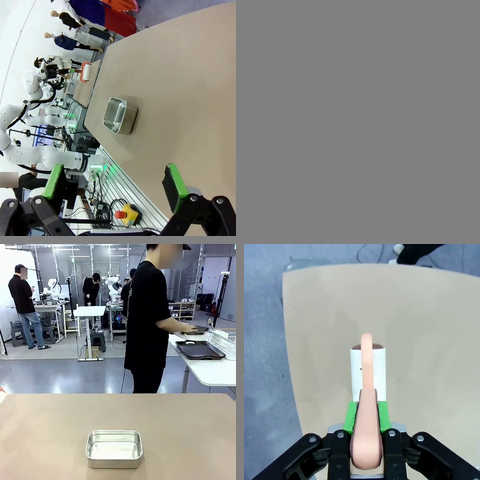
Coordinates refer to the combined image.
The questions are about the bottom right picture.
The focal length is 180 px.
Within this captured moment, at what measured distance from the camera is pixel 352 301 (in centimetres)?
34.6

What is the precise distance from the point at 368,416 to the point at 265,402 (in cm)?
122.4

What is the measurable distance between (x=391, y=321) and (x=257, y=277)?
4.202 ft

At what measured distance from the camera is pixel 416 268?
1.255 feet

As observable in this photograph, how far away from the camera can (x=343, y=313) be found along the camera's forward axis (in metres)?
0.34

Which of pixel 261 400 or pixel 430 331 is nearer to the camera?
pixel 430 331

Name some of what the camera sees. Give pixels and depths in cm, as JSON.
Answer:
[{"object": "table", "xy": [439, 338], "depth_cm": 38.8}, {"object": "white roll", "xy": [379, 371], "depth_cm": 19.8}]

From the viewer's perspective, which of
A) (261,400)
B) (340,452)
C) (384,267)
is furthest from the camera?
(261,400)

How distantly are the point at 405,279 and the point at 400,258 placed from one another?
3.744 ft

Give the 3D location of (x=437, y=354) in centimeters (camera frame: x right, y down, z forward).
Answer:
(17.3, -1.8, 38.5)

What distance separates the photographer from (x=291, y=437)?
1140 mm

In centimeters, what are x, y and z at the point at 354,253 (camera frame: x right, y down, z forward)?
(-6.6, -89.6, 129.1)

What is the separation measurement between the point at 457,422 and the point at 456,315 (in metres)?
0.28

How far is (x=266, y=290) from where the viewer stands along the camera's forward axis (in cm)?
112.9

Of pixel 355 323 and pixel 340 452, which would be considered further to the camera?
pixel 355 323

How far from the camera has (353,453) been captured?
0.322ft

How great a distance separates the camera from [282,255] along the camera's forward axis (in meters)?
1.16

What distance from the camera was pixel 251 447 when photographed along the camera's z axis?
41.93 inches
